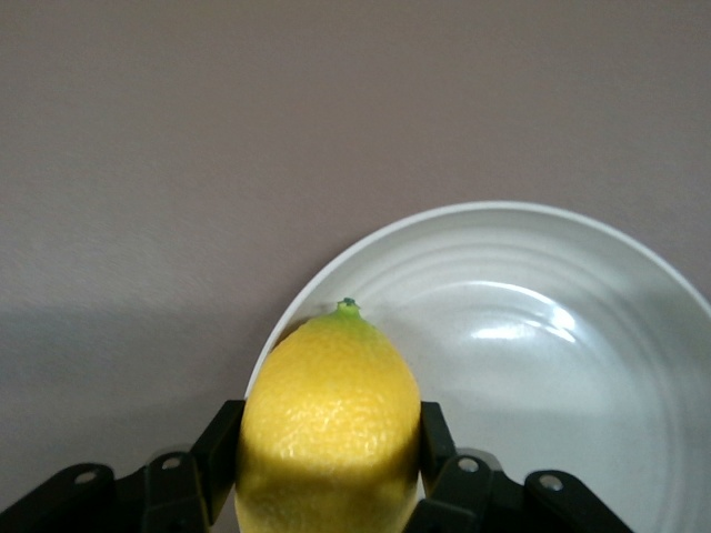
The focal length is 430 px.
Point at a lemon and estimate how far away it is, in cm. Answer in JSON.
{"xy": [329, 433], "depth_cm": 12.1}
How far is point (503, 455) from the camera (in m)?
0.175
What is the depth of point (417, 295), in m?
0.176
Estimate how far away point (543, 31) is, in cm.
19.6
